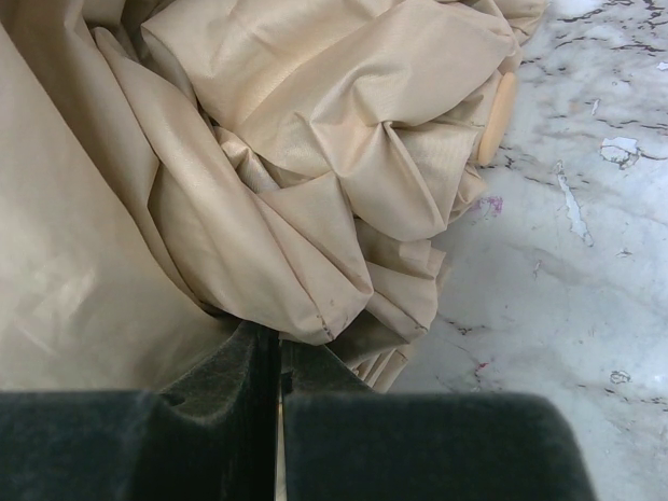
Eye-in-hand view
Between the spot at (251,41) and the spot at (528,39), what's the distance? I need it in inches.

3.1

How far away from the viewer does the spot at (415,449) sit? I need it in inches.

1.2

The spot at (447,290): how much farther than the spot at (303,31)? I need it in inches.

1.6

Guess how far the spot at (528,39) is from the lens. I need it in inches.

5.3

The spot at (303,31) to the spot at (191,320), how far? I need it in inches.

2.8

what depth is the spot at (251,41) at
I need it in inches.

4.2

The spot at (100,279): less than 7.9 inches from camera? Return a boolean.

true

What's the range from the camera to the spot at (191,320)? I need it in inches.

4.4

